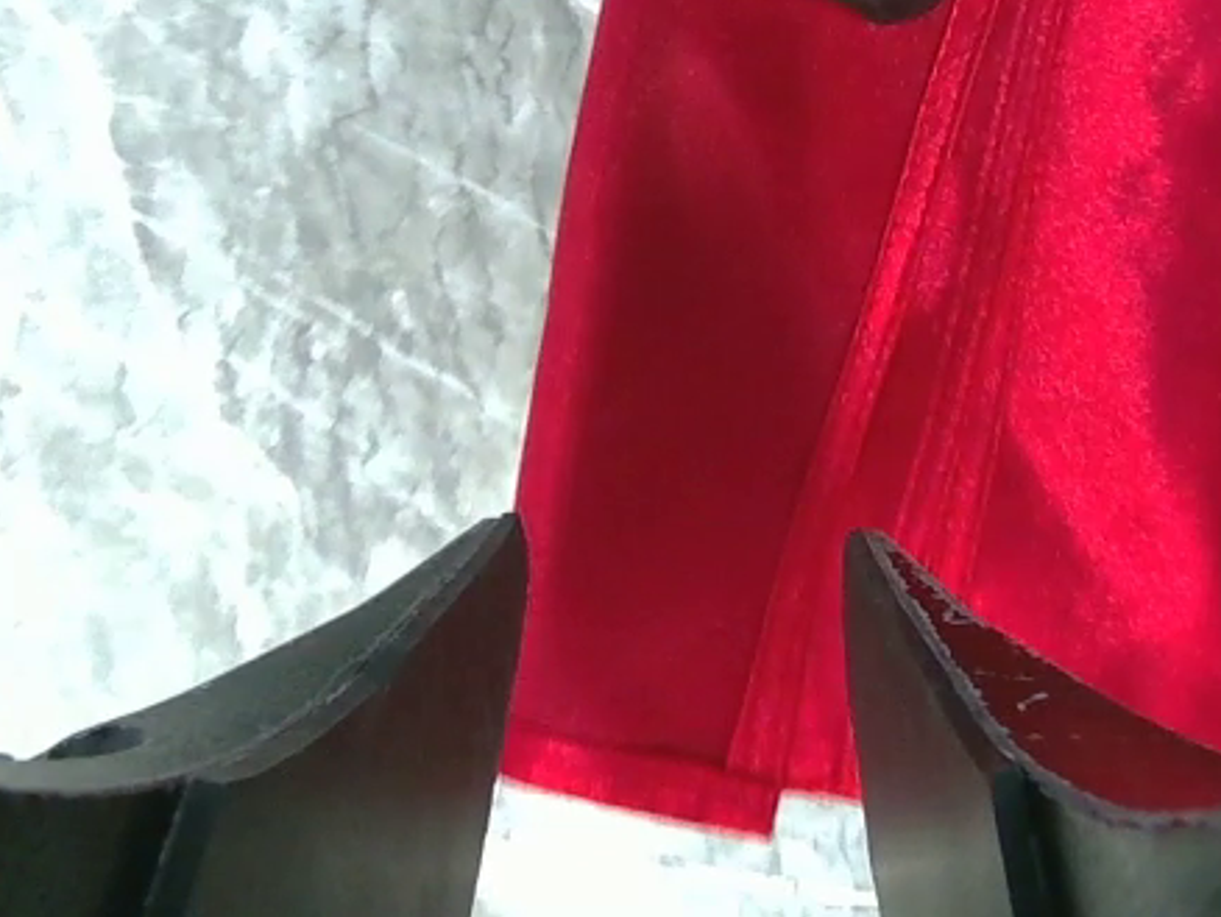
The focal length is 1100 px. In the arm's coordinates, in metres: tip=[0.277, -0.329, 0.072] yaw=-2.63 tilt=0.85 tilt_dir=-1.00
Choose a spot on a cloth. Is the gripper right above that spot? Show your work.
Cloth: at (1052, 277)
Where the gripper would land: (714, 508)
Error right in the picture ≈ 0.061 m
Error up in the picture ≈ 0.043 m
Picture right, in the arm's axes = (cos(yaw), sin(yaw)) = (cos(-2.63), sin(-2.63)) = (-0.872, -0.490)
Picture up, in the arm's axes = (-sin(yaw), cos(yaw)) = (0.490, -0.872)
Move = error right · picture right + error up · picture up = 0.061 · (-0.872, -0.490) + 0.043 · (0.490, -0.872) = (-0.032, -0.067) m
Target = tip + move = (0.277, -0.329) + (-0.032, -0.067) = (0.245, -0.396) m
Length of the move = √((-0.032)² + (-0.067)²) = 0.074 m
Lined up (within 0.02 m)? 0.074 ≥ 0.02, so no
